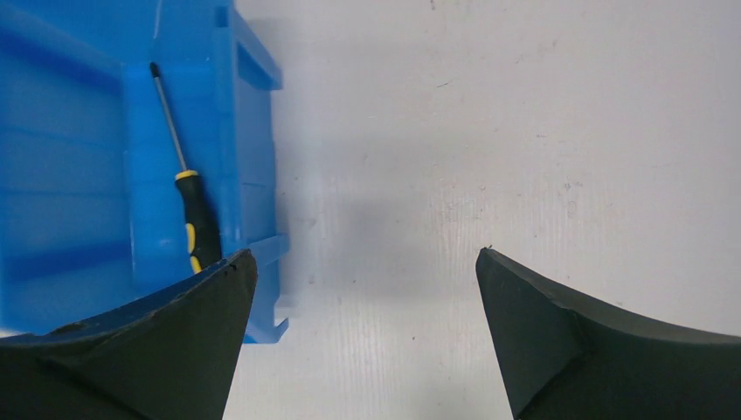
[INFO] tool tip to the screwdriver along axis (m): 0.106
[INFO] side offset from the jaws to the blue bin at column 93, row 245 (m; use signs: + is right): -0.212
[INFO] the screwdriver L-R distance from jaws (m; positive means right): -0.137
